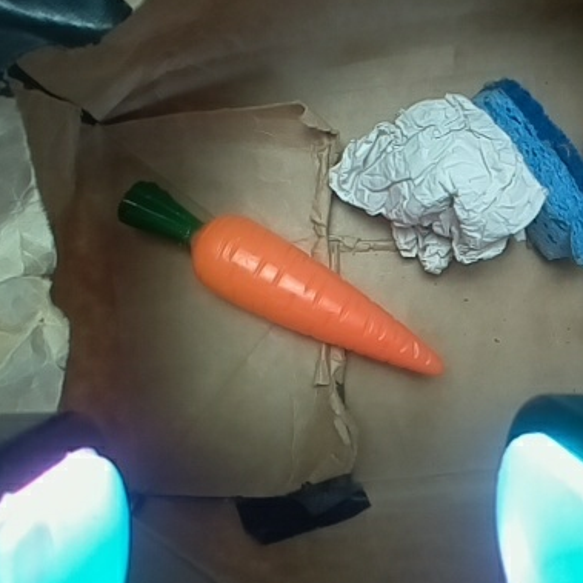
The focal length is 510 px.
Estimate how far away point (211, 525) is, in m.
0.198
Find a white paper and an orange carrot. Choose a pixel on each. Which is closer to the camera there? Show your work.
White paper: pixel (436, 180), depth ≈ 15.0 cm
Orange carrot: pixel (308, 294), depth ≈ 17.2 cm
Comparison: 15.0 < 17.2
Closer: white paper
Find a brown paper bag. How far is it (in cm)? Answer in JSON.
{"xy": [208, 400], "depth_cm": 19.9}
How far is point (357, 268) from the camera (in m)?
0.195
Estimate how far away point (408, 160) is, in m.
0.156
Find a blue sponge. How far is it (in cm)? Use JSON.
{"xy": [562, 173], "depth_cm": 16.1}
